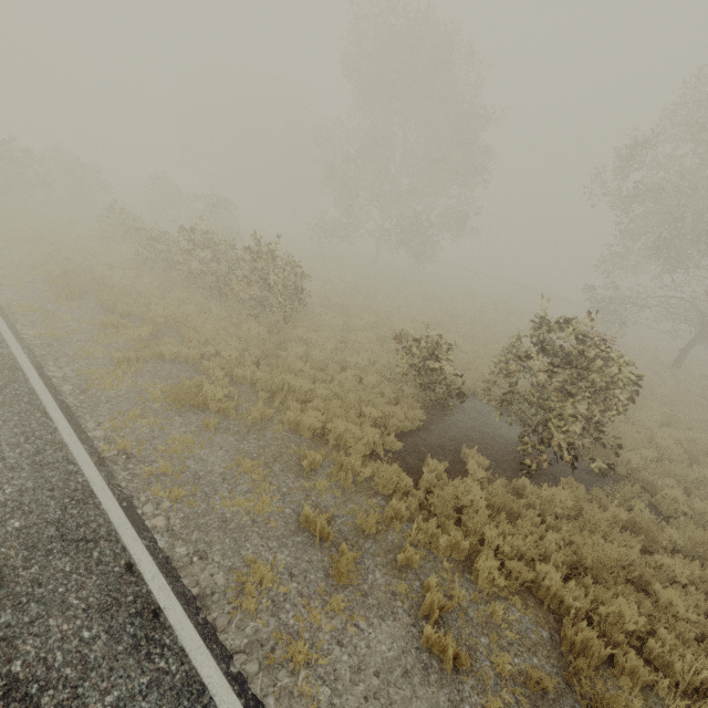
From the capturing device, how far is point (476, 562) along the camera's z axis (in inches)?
211

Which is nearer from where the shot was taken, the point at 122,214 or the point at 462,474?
the point at 462,474

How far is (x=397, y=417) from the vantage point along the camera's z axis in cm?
880

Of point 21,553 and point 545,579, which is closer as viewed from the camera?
point 21,553

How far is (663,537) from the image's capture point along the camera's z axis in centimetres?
659

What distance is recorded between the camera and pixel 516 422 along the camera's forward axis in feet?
35.6

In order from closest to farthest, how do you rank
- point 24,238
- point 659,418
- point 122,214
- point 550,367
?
point 550,367, point 659,418, point 24,238, point 122,214

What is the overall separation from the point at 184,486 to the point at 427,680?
165 inches

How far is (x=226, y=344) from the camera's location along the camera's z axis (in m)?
9.99

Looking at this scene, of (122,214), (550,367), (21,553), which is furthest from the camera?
(122,214)

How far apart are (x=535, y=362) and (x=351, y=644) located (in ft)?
21.6

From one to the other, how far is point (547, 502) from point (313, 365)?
6716 millimetres

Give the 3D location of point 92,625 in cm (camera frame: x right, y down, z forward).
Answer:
(-265, 275, 358)

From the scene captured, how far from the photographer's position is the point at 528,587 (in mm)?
5559

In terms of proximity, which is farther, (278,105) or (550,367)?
(278,105)

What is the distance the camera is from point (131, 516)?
484 centimetres

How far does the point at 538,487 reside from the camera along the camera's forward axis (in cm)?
806

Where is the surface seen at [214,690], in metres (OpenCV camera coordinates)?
(-1.33, 3.21, 3.38)

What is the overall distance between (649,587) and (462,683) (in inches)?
150
